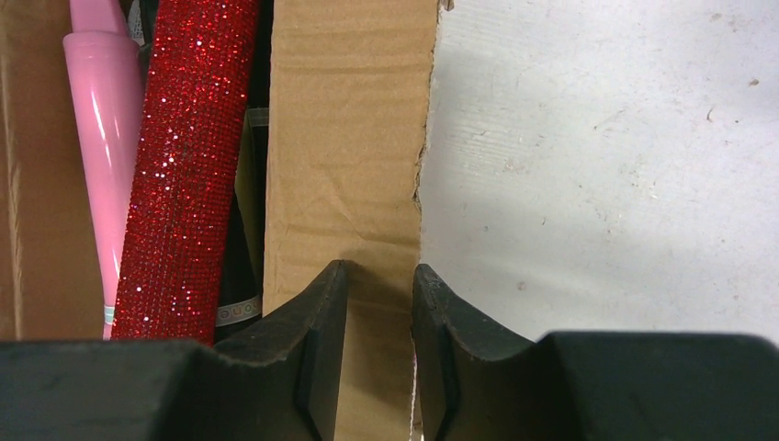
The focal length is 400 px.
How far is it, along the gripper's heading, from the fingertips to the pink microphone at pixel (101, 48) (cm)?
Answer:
9.6 centimeters along the approach axis.
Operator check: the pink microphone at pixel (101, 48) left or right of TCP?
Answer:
Left, I think.
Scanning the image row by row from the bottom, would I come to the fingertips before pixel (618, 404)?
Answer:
No.
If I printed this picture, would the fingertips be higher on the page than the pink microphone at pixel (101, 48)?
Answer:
No.
